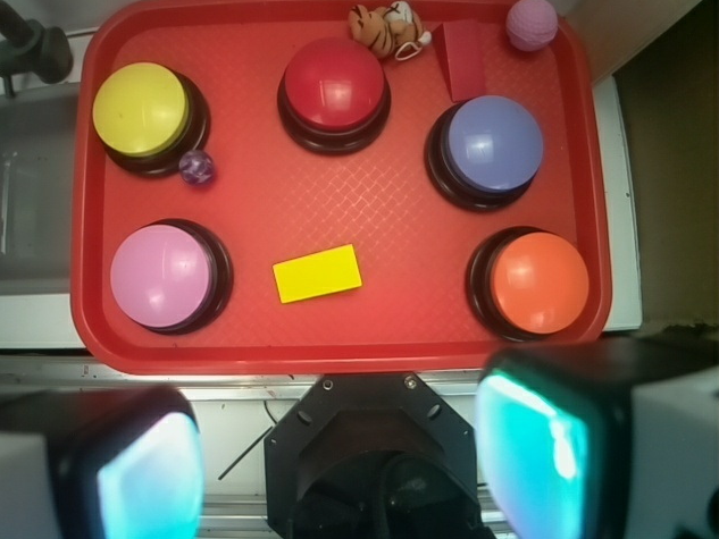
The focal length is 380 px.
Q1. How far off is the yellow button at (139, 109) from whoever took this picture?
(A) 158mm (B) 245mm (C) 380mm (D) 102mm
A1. (B) 245mm

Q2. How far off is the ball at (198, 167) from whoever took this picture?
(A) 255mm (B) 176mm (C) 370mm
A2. (A) 255mm

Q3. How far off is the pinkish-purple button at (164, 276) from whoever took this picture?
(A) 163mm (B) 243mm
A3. (B) 243mm

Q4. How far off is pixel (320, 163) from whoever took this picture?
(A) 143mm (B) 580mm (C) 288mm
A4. (C) 288mm

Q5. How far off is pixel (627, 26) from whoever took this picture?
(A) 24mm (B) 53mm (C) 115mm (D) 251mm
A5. (D) 251mm

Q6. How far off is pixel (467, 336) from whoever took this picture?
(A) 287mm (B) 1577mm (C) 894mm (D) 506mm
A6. (A) 287mm

